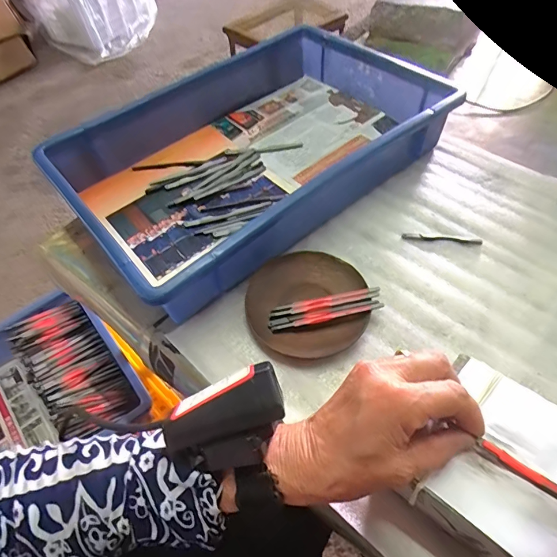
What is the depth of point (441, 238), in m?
0.427
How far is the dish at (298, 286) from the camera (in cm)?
38.5
